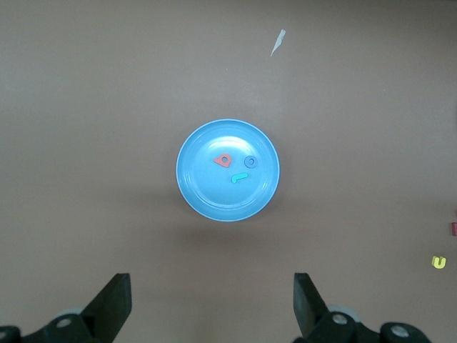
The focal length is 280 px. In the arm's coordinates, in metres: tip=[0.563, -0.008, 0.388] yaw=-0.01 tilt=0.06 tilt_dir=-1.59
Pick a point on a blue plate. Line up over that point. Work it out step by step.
Blue plate: at (227, 164)
Where the gripper would land: (225, 176)
Offset right in the picture ≈ 0.004 m
Offset up in the picture ≈ 0.024 m
Picture right, in the arm's axes = (cos(yaw), sin(yaw)) = (cos(-0.01), sin(-0.01)) = (1.000, -0.010)
Picture up, in the arm's axes = (-sin(yaw), cos(yaw)) = (0.010, 1.000)
Move = offset right × picture right + offset up × picture up = 0.004 × (1.000, -0.010) + 0.024 × (0.010, 1.000) = (0.004, 0.024) m
New position = tip + move = (0.563, -0.008) + (0.004, 0.024) = (0.567, 0.016) m
Distance to move = √(0.004² + 0.024²) = 0.024 m
Lined up to begin with (within 0.02 m)? 0.024 ≥ 0.02, so no
